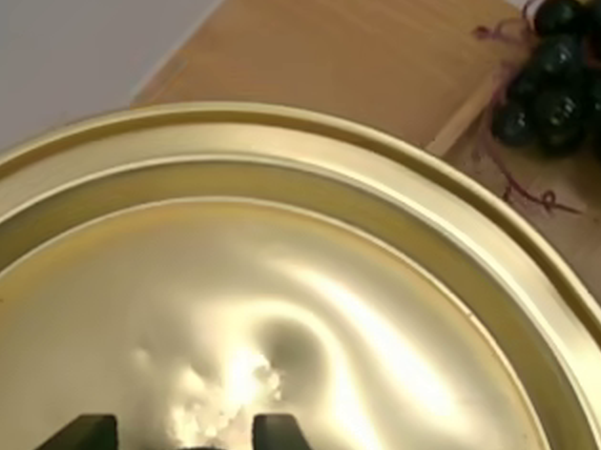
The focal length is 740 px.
Estimate the distance from the camera to the spot at pixel (x=31, y=281). 0.149 m
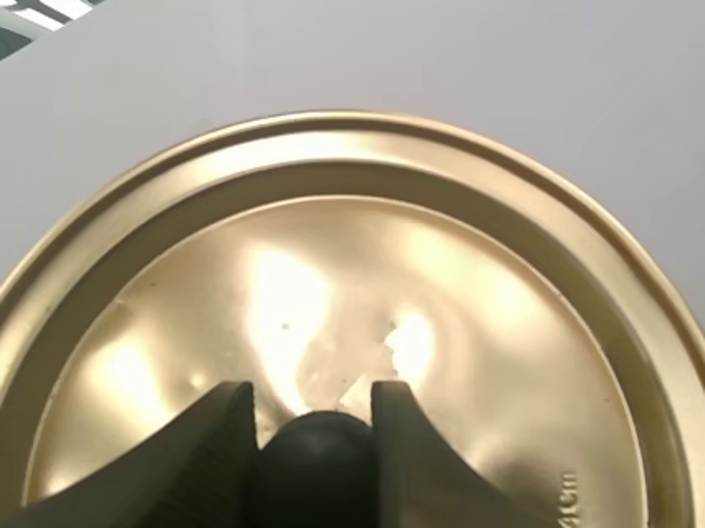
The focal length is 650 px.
Estimate the distance from the camera to the spot at pixel (x=565, y=28). 0.233 m
